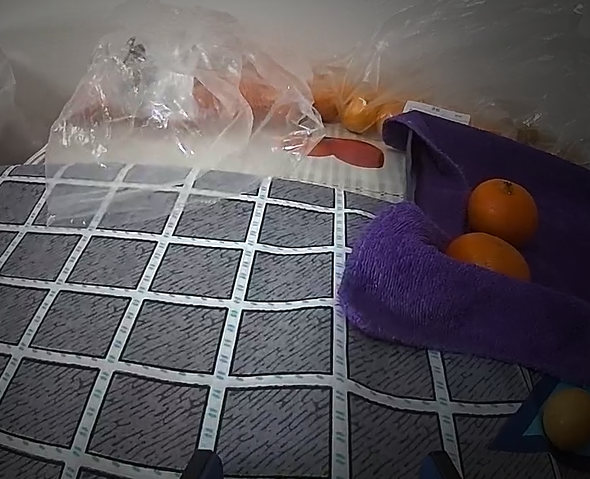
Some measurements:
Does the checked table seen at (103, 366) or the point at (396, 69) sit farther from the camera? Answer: the point at (396, 69)
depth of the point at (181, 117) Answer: ~10.7 inches
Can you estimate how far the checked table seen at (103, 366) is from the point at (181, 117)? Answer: ~7.1 inches
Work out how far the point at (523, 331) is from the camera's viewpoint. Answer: ~6.1 inches
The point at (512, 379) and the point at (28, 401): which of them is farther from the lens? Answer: the point at (512, 379)
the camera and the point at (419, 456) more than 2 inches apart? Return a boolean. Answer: true
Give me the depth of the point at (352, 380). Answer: ~5.7 inches
